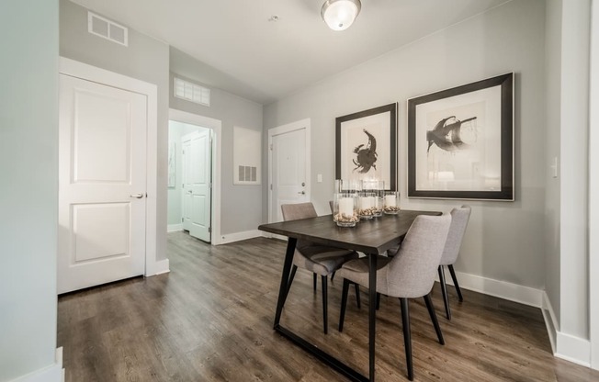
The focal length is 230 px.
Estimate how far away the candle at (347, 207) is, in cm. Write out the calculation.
Endpoints: (346, 197), (346, 217)
Physical size ≈ 13.5 cm
Size in pixels = 217 − 197 = 20 px
Distance from the camera = focal length × physical size / size in pixels = 230 × 13.5 / 20 = 155.2 cm
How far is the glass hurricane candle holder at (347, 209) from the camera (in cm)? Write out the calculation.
Endpoints: (346, 192), (346, 227)
Physical size ≈ 23.5 cm
Size in pixels = 227 − 192 = 35 px
Distance from the camera = focal length × physical size / size in pixels = 230 × 23.5 / 35 = 154.4 cm
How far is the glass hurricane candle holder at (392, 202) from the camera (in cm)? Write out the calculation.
Endpoints: (391, 191), (391, 214)
Physical size ≈ 23.0 cm
Size in pixels = 214 − 191 = 23 px
Distance from the camera = focal length × physical size / size in pixels = 230 × 23.0 / 23 = 230.0 cm
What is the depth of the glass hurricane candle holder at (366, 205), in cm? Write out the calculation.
Endpoints: (366, 192), (366, 219)
Physical size ≈ 22.4 cm
Size in pixels = 219 − 192 = 27 px
Distance from the camera = focal length × physical size / size in pixels = 230 × 22.4 / 27 = 190.8 cm
